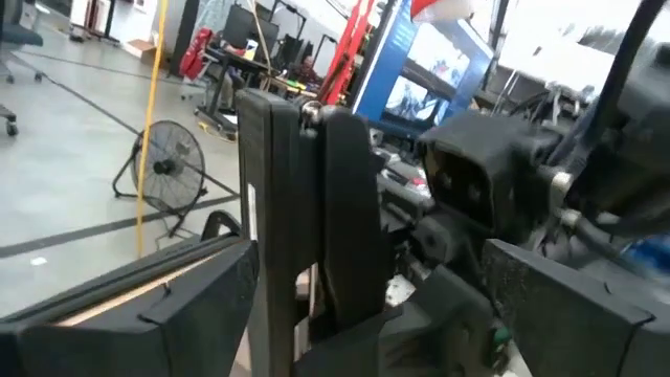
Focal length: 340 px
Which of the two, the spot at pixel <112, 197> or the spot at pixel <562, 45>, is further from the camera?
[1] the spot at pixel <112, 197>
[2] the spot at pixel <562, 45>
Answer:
[2] the spot at pixel <562, 45>
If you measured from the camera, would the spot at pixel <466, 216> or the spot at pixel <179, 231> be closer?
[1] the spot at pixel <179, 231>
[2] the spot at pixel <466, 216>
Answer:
[2] the spot at pixel <466, 216>
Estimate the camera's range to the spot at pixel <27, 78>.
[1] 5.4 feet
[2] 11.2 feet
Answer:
[2] 11.2 feet
